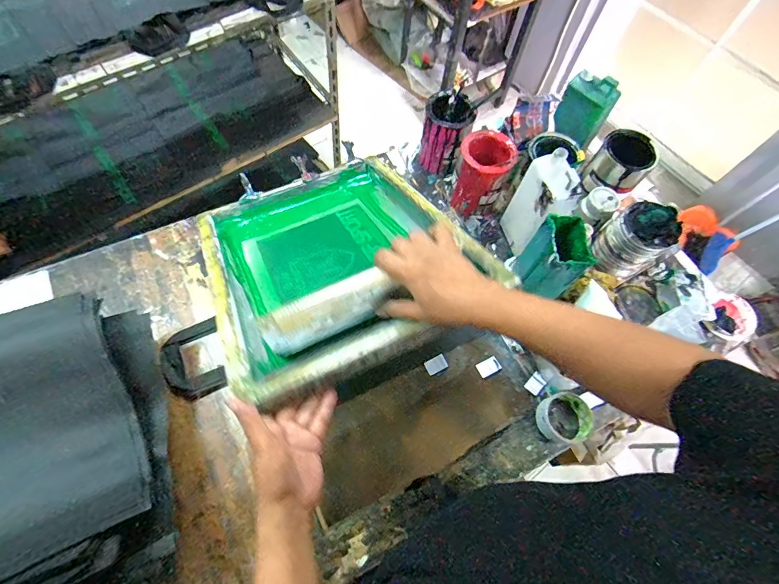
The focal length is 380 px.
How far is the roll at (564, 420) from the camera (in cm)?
67.7
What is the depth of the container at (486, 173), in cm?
80.1
